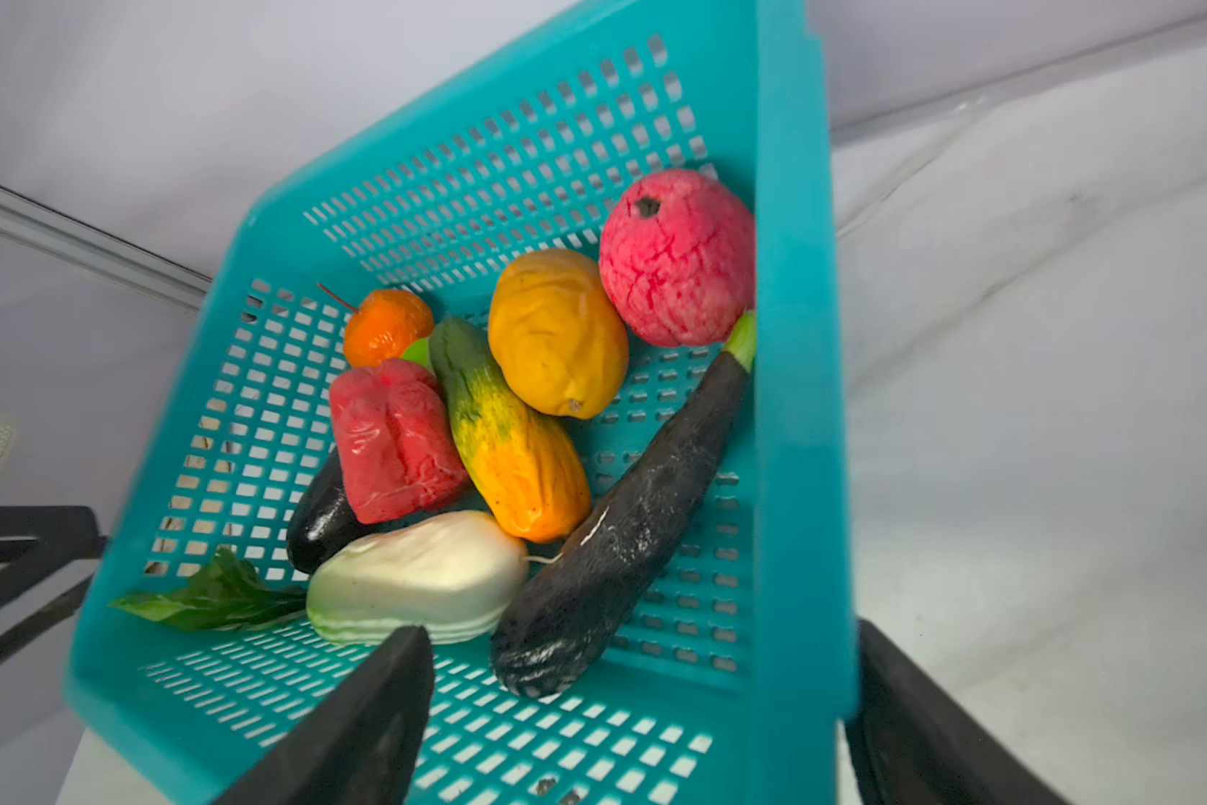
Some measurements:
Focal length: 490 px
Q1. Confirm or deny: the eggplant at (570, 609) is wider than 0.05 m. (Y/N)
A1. N.

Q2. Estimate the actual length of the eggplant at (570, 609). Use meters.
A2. around 0.133 m

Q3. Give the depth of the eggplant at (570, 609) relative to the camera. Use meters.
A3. Around 0.177 m.

